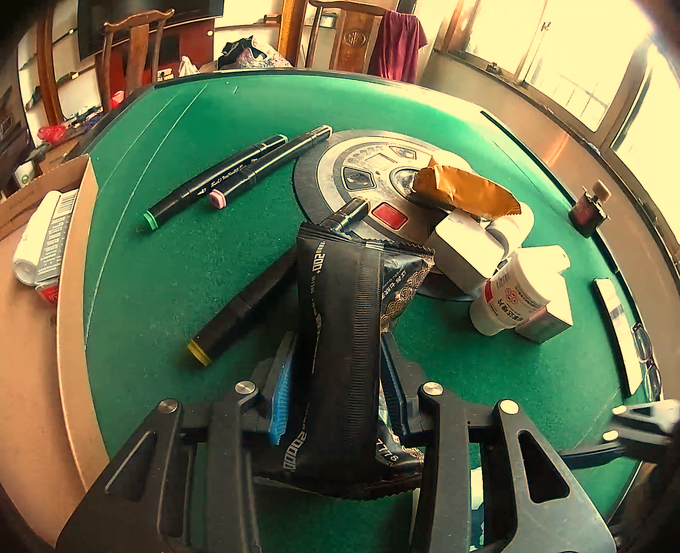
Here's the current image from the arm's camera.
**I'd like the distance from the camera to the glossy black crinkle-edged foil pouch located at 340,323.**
That's 9.3 centimeters.

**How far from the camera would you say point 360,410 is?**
Close to 7.5 centimeters.

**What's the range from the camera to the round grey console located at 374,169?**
Its depth is about 22.4 centimeters.

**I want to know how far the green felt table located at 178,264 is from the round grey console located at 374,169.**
I'd say 18.1 centimeters.

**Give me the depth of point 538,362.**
I'd say 14.5 centimeters.

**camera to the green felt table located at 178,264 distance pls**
The green felt table located at 178,264 sits about 14.1 centimeters away.

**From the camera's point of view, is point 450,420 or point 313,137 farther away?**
Farther: point 313,137

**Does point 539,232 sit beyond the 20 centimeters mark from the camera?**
yes

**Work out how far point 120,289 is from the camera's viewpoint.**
Somewhere near 12.3 centimeters.

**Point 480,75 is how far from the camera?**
Somewhere near 107.2 centimeters.

